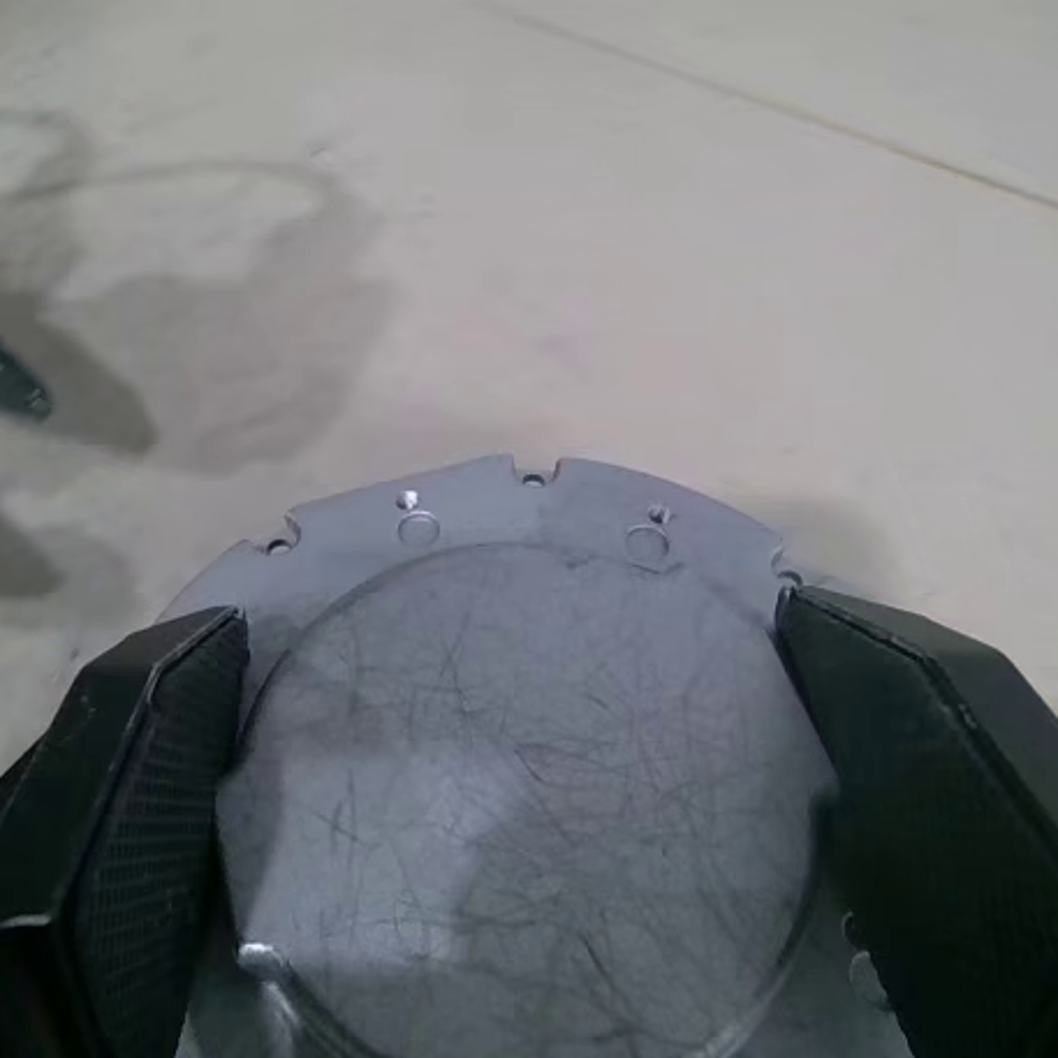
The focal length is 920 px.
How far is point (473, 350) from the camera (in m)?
0.168
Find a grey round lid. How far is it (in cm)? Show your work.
Pixel: (519, 797)
Opposite edges: (221, 825), (811, 825)
Span in the image = 811 - 221 = 590 px
Real span ≈ 5.7 cm
Distance from the camera = focal length · real span / span in the image = 920 · 5.7 / 590 = 8.9 cm
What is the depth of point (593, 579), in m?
0.105
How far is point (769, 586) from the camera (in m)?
0.108
